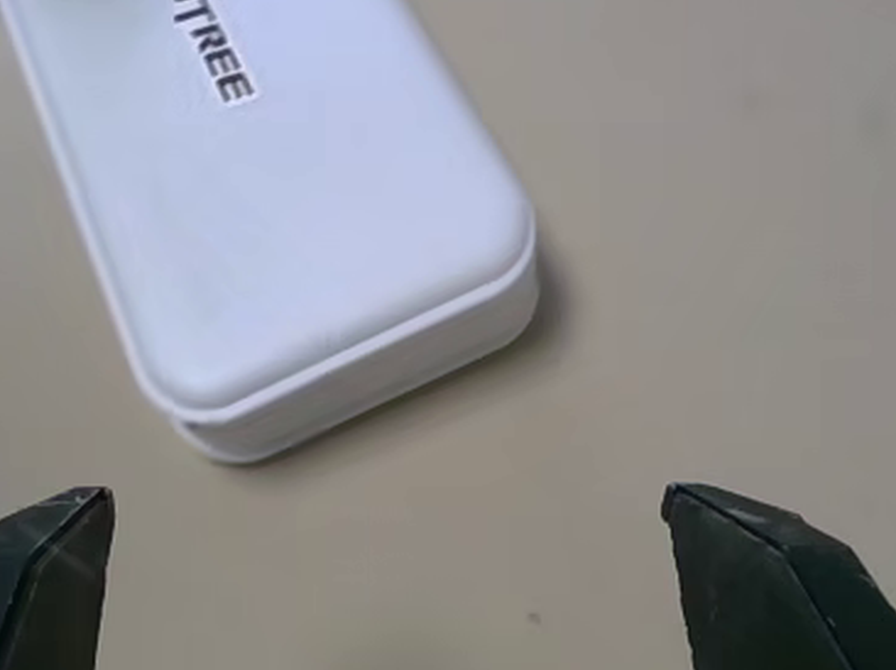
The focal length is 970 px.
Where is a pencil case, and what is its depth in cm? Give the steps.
Pixel: (285, 174)
Edge pixels: (66, 192), (437, 54)
Size in pixels = √((437 − 66)² + (192 − 54)²) = 396 px
Real size ≈ 8.7 cm
Distance = focal length × real size / size in pixels = 970 × 8.7 / 396 = 21.3 cm
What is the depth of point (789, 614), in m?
0.092
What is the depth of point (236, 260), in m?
0.197
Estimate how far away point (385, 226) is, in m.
0.195
